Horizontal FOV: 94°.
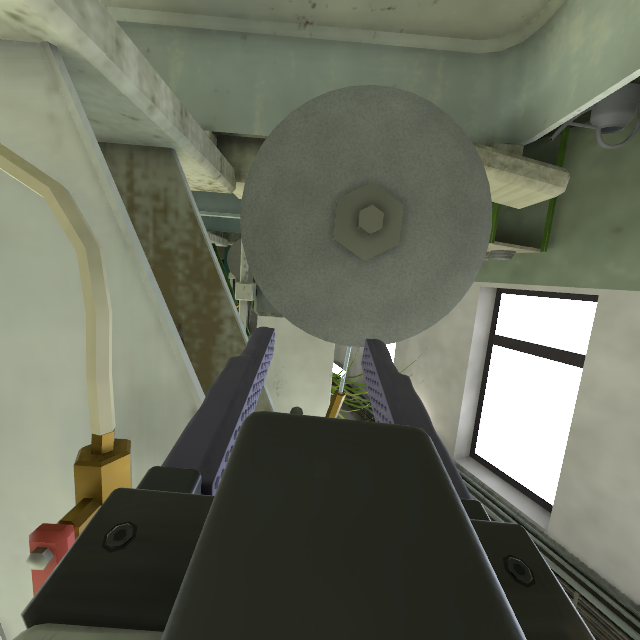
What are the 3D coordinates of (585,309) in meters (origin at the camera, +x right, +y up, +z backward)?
(1.957, 0.077, -2.172)

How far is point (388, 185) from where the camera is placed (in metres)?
0.268

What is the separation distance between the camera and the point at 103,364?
163 mm

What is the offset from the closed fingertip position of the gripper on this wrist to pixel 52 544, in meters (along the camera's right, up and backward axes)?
(-0.124, -0.089, 0.031)

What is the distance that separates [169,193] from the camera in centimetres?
34.6

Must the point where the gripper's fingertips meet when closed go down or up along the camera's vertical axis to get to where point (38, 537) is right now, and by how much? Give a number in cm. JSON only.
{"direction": "down", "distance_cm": 8.6}

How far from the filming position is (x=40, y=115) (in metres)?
0.192

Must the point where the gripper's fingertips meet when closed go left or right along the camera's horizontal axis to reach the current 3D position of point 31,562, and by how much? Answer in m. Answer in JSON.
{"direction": "left", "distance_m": 0.130}

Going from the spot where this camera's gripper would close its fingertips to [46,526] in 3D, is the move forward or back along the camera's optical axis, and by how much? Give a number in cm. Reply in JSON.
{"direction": "back", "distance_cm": 2.7}

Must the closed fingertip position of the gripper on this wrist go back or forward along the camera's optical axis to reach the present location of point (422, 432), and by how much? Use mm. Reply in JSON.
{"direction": "back", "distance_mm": 120}

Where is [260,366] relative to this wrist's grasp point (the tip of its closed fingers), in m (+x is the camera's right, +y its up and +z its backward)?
(-0.025, -0.005, 0.042)

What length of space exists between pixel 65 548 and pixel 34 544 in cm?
1.3

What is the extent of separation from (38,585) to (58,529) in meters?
0.028

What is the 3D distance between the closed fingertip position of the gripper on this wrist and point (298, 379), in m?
0.573

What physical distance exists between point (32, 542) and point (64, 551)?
0.014 meters

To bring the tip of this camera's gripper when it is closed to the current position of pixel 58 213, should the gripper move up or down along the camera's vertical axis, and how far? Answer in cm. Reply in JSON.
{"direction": "up", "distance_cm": 6.9}

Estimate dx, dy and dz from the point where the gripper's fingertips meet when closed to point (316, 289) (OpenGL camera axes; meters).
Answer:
(-0.003, 0.044, -0.114)

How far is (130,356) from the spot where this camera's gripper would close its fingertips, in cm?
14.8

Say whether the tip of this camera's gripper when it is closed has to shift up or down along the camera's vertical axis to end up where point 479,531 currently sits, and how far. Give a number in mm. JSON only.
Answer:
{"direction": "down", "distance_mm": 25}

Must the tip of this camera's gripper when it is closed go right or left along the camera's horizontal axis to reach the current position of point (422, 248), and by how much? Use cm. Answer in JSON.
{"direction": "right", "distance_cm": 9.7}
